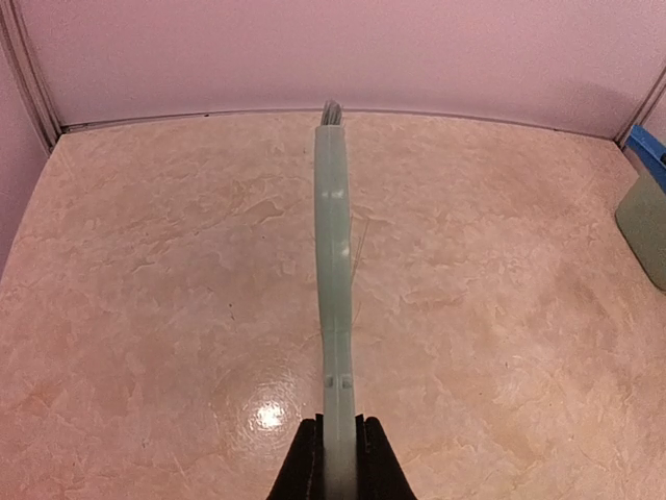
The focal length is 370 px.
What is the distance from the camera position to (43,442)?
228 millimetres

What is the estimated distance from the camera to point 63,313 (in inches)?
11.94

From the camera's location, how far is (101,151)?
0.436 m

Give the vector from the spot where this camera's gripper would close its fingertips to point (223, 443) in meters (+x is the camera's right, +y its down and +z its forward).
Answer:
(-0.092, 0.107, 0.171)

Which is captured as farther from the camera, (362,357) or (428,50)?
(428,50)

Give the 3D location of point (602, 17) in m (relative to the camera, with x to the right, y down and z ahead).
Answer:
(0.465, -0.405, 0.426)

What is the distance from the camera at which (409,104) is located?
576 mm

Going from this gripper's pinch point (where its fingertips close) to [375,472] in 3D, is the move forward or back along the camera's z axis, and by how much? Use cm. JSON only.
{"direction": "back", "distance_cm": 2.8}

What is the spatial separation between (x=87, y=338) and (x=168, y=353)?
8.9 centimetres

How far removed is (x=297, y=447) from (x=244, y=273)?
0.295m

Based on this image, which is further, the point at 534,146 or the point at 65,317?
the point at 534,146

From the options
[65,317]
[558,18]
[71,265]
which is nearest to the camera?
[65,317]

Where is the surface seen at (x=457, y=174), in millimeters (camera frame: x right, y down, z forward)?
(171, -106, 485)

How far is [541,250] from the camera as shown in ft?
1.402

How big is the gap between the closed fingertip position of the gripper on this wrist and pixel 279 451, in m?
0.212

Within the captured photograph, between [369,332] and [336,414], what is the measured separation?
25.9 cm

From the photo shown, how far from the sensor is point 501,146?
0.544 m

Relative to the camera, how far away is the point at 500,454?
279mm

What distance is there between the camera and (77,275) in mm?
329

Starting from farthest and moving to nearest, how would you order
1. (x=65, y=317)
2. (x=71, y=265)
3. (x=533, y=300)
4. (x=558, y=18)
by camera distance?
1. (x=558, y=18)
2. (x=533, y=300)
3. (x=71, y=265)
4. (x=65, y=317)

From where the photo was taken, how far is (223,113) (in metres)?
0.537

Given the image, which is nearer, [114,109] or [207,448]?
[207,448]

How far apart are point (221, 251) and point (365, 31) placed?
0.360 meters

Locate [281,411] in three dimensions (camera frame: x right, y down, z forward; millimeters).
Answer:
(-44, 136, 288)

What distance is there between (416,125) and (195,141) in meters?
0.330

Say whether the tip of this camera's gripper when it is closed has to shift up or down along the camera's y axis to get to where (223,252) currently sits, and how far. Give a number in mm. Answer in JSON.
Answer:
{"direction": "up", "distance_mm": 49}

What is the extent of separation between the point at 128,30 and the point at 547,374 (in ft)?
2.195
